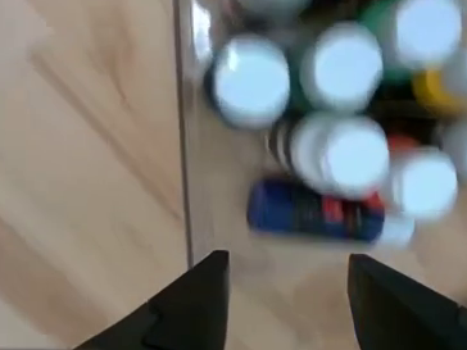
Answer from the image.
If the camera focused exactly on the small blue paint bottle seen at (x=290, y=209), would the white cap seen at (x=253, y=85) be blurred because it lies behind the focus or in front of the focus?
in front of the focus
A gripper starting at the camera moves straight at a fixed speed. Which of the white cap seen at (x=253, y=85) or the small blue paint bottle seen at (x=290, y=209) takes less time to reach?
the white cap
